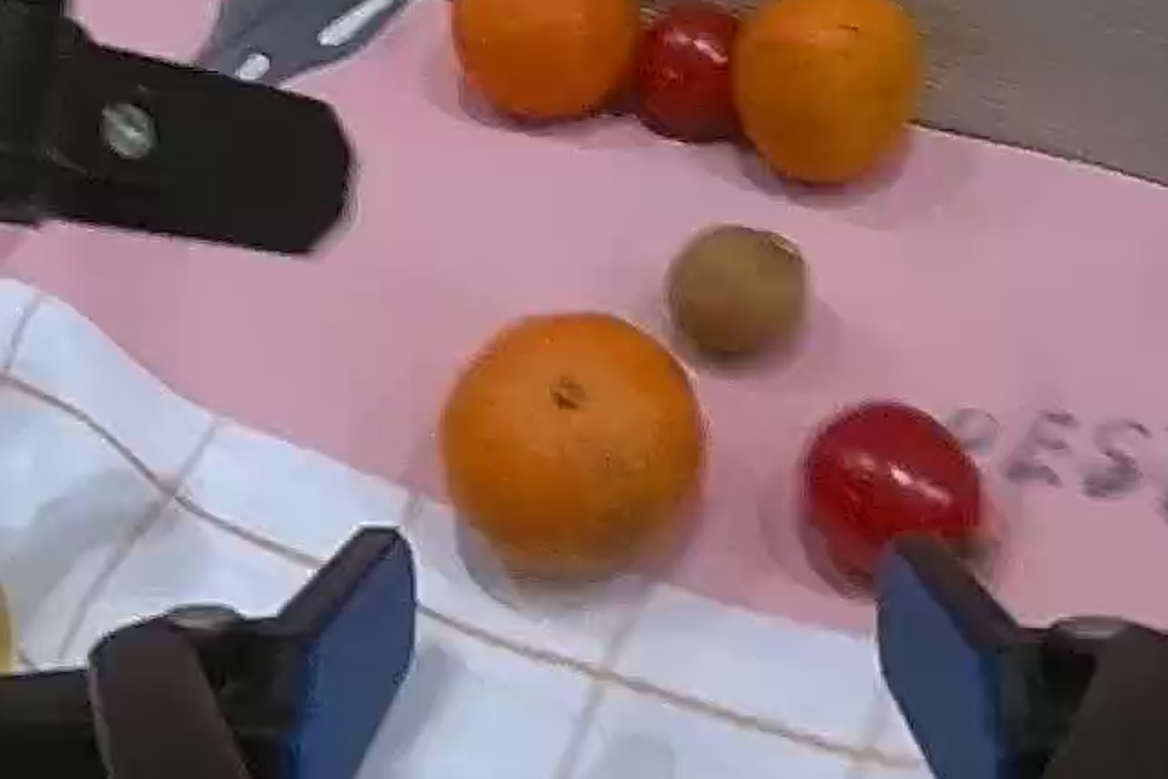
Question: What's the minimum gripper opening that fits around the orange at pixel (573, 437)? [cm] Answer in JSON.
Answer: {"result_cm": 4.4}

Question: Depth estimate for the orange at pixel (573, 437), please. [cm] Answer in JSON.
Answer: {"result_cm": 22.5}

